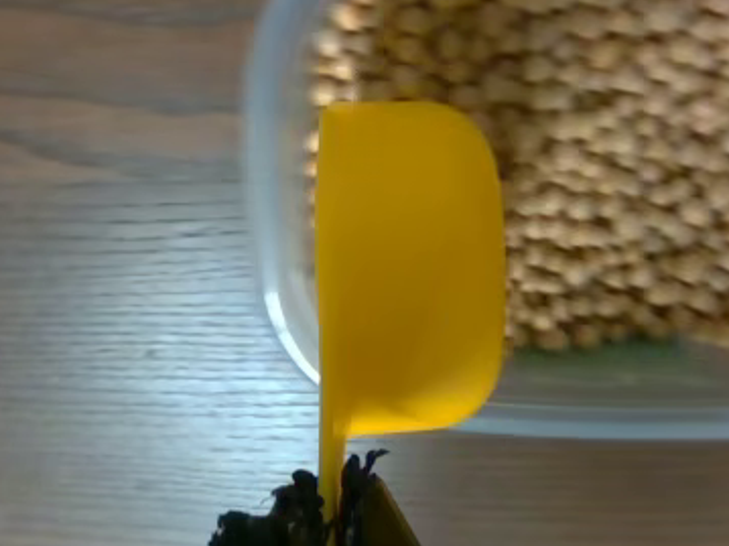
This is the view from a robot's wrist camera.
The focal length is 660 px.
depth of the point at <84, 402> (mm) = 243
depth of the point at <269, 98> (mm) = 131
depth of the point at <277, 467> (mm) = 256
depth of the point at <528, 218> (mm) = 165
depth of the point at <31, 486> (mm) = 259
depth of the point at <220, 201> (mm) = 213
